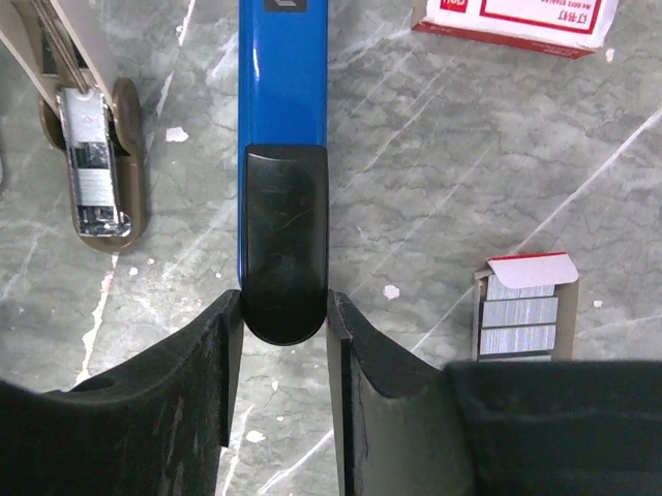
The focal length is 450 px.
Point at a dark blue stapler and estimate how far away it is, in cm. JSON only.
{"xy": [283, 25], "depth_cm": 13.1}
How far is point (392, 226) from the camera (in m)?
0.19
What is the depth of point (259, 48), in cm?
13.1
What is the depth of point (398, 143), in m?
0.18
